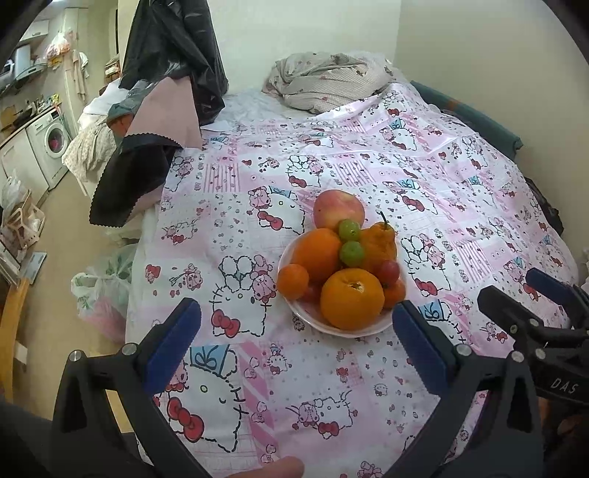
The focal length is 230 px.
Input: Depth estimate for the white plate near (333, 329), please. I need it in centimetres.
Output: The camera is 26.1 centimetres from the white plate near (333, 329).
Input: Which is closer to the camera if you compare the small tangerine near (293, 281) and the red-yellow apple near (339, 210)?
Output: The small tangerine is closer.
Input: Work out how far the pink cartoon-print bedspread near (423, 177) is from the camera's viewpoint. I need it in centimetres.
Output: About 58.0 centimetres from the camera.
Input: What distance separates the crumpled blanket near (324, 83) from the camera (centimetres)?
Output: Estimated at 78.6 centimetres.
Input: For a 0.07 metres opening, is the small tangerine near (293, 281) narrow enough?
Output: Yep.
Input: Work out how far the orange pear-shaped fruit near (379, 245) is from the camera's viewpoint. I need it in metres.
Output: Looks like 0.295 metres.
